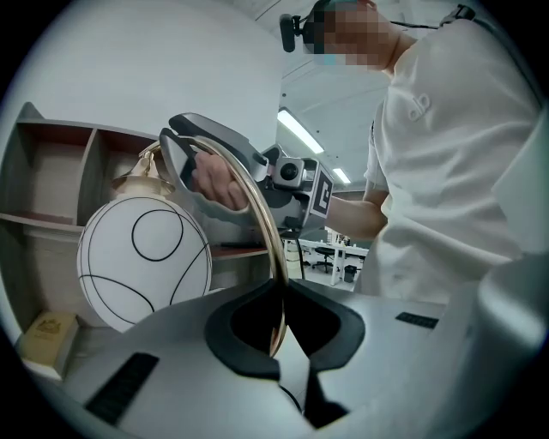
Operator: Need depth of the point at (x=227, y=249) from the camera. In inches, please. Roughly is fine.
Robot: 16
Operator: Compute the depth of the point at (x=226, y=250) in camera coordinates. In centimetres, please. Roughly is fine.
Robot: 40
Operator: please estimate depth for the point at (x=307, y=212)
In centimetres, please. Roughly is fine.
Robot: 13
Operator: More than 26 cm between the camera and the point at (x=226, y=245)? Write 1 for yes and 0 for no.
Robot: 1
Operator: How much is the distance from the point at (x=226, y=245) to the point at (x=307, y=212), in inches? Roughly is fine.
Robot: 15
